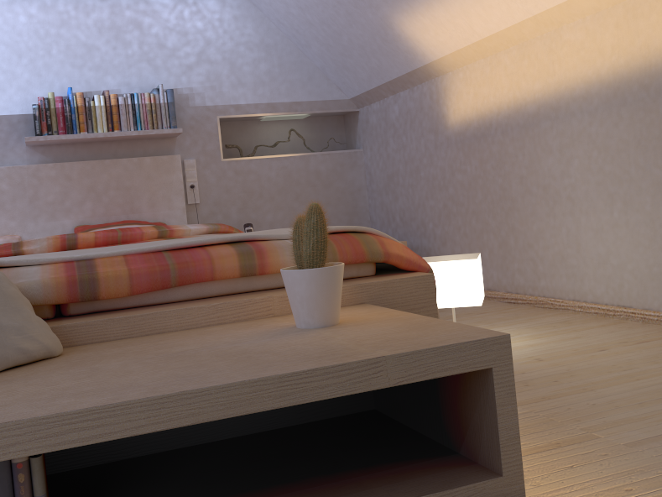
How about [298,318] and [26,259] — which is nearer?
[298,318]

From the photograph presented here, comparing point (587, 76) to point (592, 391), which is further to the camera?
point (587, 76)

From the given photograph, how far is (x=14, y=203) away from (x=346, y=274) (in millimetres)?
2968

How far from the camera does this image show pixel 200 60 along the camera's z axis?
15.8ft

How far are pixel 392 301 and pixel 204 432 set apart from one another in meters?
0.60

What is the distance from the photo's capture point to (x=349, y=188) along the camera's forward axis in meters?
5.21

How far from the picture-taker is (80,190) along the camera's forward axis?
14.6 ft

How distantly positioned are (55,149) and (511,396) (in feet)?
12.6

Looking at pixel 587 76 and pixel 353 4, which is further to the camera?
pixel 353 4

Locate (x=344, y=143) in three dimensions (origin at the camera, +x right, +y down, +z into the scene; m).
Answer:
(0.10, -0.78, 5.51)

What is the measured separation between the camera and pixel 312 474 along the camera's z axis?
4.74 ft

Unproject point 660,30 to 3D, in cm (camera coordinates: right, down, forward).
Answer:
(119, -79, 270)

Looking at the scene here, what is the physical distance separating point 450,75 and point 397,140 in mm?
759

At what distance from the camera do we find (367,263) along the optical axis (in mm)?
2101

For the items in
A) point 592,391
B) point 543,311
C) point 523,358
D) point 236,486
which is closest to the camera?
point 236,486

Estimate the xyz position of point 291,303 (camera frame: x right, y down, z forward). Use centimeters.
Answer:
(-9, 12, 164)

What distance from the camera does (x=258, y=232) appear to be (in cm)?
243

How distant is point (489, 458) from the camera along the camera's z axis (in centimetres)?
139

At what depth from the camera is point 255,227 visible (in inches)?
195

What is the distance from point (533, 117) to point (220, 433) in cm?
233

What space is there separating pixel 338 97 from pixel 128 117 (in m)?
1.48

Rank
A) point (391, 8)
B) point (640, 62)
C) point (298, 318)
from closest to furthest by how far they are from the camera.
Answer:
point (298, 318), point (640, 62), point (391, 8)

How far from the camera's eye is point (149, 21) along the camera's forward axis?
4.69 metres
